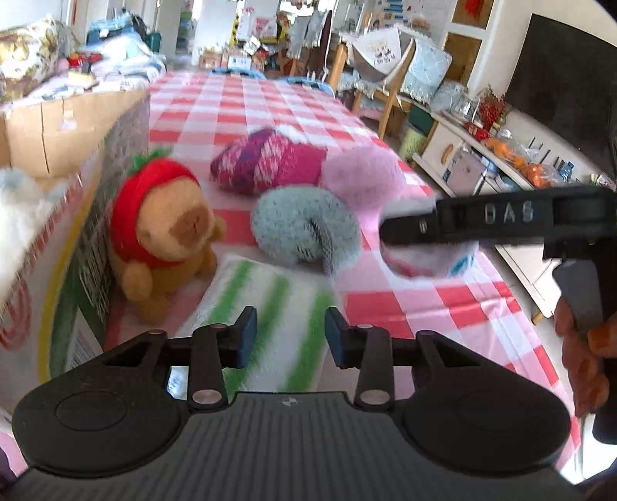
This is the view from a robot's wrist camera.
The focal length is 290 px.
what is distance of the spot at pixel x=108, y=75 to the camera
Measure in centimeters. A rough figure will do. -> 87 cm
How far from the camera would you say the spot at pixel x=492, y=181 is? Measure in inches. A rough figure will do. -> 44 in
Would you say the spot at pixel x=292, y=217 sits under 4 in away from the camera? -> No
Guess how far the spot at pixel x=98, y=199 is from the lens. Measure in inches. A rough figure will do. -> 5 in
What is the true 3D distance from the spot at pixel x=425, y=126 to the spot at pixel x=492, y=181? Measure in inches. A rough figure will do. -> 24 in
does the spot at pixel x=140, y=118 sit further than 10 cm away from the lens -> Yes
